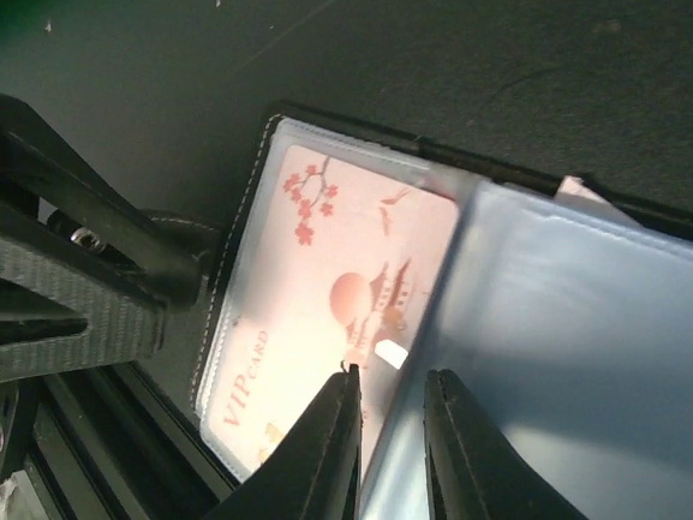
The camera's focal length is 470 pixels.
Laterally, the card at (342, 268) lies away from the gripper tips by 12 mm to the left.
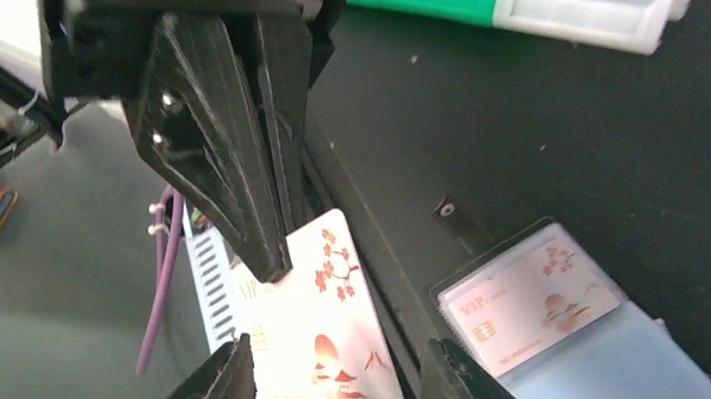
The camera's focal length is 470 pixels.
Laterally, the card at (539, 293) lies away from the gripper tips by 129 mm to the right.
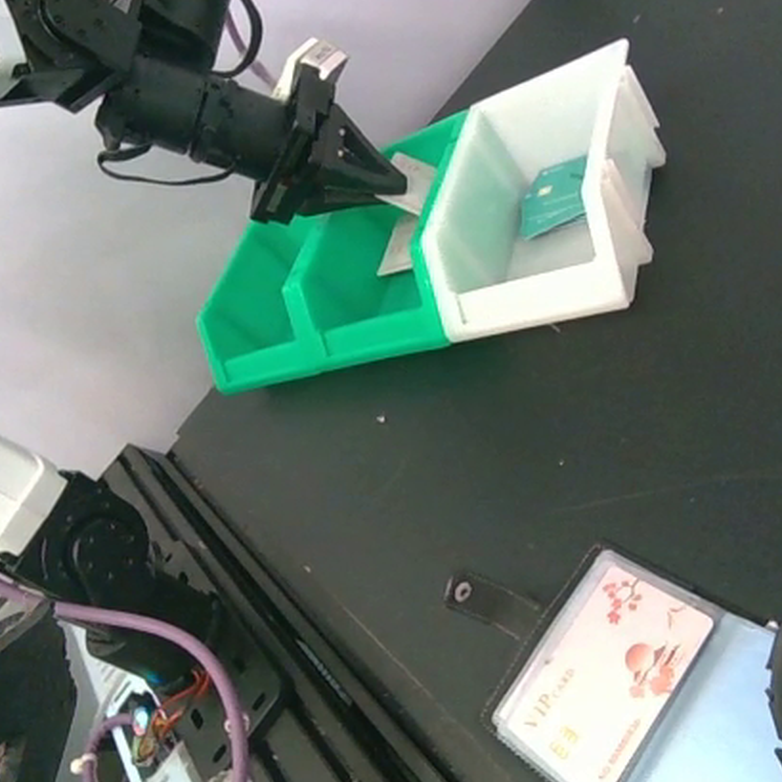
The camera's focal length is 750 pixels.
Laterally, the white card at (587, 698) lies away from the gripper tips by 73 mm to the right.
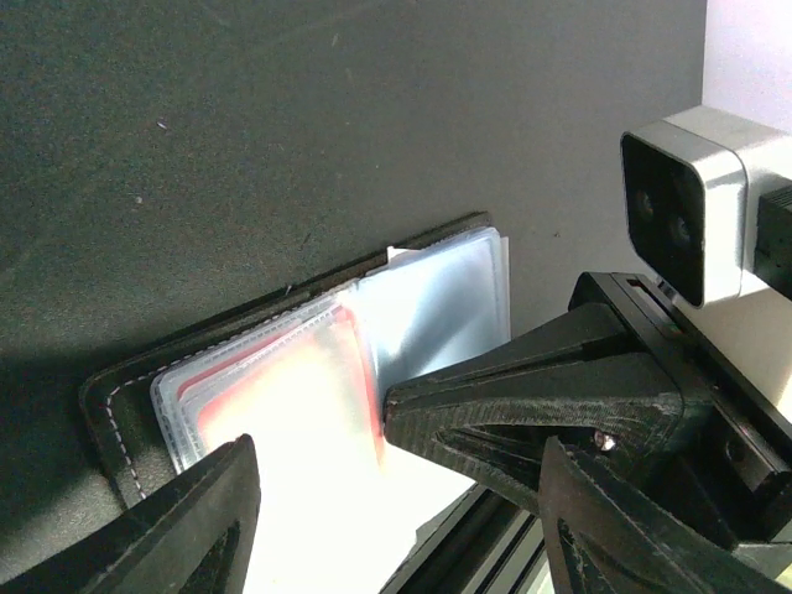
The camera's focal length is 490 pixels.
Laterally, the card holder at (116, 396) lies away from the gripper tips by 57 mm to the left.
